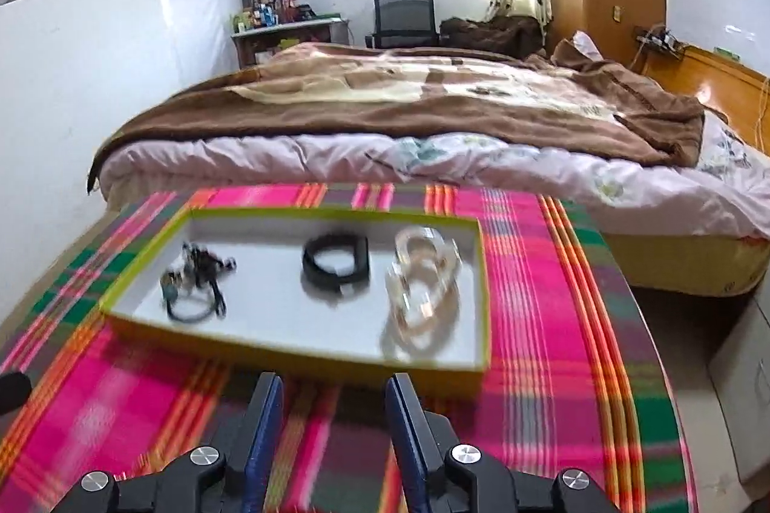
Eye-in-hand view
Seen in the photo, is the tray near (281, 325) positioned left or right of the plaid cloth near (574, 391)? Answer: Left.
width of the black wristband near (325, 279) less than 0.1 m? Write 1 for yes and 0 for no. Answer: 1
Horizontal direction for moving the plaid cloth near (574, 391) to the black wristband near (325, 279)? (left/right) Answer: Left.
